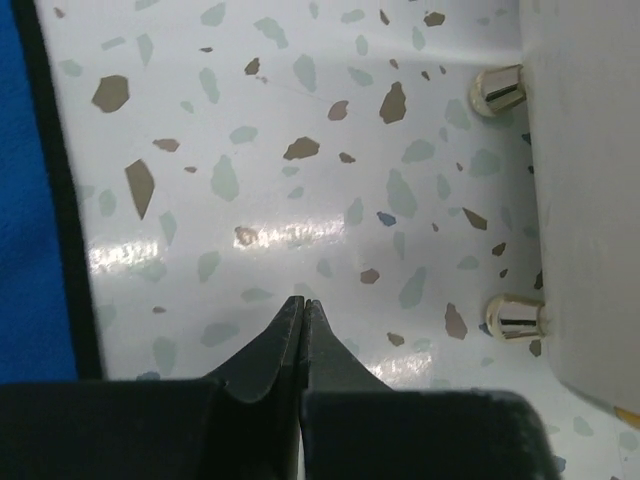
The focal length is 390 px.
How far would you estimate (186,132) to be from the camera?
18.4cm

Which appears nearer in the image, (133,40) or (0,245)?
(0,245)

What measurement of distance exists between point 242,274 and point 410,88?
136mm

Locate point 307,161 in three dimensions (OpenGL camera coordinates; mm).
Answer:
(-10, 41, -198)

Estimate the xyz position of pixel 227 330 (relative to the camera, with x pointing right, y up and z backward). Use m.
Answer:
(-0.046, -0.041, -0.182)

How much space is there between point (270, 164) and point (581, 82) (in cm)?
13.1

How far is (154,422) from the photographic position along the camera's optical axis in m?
0.031

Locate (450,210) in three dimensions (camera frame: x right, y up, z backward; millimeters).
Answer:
(69, 18, -216)

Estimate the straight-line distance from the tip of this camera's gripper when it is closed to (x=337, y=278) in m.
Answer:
0.051

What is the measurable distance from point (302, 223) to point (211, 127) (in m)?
0.064

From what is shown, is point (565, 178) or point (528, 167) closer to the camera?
point (565, 178)

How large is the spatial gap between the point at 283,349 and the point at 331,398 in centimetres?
6.3

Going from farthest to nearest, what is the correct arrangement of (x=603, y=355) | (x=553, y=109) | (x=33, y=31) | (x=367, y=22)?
(x=367, y=22) → (x=33, y=31) → (x=553, y=109) → (x=603, y=355)

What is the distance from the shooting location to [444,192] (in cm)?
21.6

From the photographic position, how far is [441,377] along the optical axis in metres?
0.207

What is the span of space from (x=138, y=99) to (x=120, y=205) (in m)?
0.051

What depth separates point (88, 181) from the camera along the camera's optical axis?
6.79 inches

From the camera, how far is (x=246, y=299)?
0.609ft

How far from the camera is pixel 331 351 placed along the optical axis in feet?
0.306

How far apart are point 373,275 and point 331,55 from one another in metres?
0.118

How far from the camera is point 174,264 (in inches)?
7.04

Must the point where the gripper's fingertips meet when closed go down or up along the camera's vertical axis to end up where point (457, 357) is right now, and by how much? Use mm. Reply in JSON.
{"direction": "down", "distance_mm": 37}

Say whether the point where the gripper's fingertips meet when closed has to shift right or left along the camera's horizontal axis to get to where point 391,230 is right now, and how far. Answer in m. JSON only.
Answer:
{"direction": "right", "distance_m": 0.043}

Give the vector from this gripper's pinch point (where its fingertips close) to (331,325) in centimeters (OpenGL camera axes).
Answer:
(1.1, -1.7, -4.6)

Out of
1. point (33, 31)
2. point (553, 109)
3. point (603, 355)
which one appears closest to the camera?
point (603, 355)

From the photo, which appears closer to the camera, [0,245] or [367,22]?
[0,245]

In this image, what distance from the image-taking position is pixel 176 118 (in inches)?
7.24
